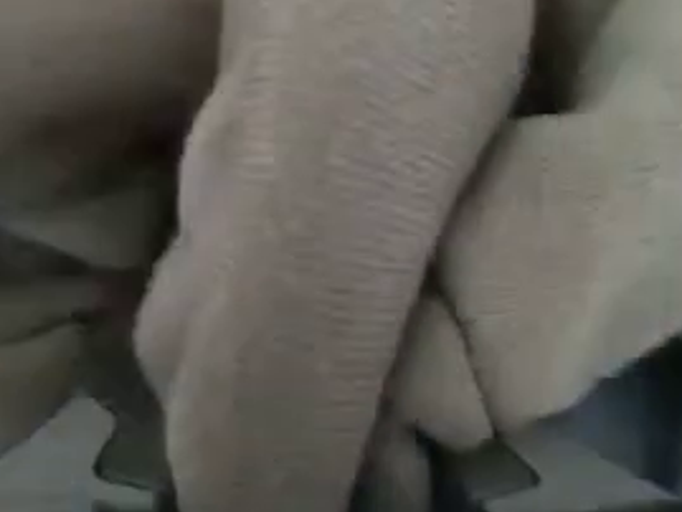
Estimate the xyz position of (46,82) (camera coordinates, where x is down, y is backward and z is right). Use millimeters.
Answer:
(-18, -81, -31)

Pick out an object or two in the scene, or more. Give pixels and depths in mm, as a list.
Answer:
- olive-grey garment (328, 257): 67 mm
- cloth (305, 485): 69 mm

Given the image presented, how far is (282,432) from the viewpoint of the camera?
6.8cm

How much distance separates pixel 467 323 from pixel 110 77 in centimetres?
4.3

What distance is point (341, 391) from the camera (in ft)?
0.226

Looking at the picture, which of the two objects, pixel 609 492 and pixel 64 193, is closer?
pixel 609 492

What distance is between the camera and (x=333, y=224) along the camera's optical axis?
6.6 cm

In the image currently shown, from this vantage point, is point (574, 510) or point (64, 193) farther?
point (64, 193)

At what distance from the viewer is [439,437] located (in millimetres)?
74

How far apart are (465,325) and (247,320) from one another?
2.1 centimetres

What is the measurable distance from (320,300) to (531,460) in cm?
2.0

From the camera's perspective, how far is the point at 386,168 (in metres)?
0.067

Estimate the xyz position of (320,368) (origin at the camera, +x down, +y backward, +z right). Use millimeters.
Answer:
(9, -68, -2)

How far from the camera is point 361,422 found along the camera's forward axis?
0.070 m

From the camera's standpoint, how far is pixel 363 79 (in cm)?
6.6

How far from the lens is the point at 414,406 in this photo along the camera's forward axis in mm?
76
